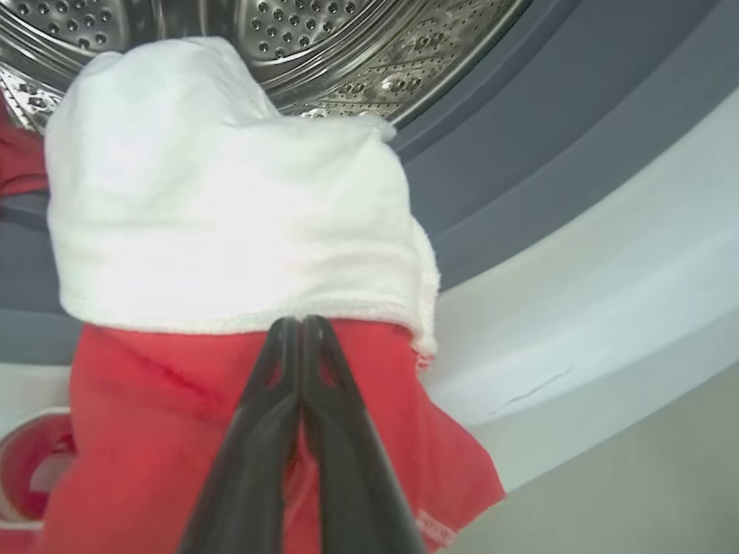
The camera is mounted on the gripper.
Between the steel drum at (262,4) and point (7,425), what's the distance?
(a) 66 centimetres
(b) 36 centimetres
(b) 36 centimetres
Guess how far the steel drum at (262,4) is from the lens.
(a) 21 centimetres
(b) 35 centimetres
(b) 35 centimetres
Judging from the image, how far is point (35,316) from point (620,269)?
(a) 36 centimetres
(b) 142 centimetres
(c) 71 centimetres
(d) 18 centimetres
(d) 18 centimetres
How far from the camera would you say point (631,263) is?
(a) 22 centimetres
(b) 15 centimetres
(b) 15 centimetres
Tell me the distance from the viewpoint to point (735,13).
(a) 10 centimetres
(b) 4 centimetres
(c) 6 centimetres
(a) 10 centimetres
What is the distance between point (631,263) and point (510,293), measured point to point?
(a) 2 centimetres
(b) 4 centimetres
(b) 4 centimetres
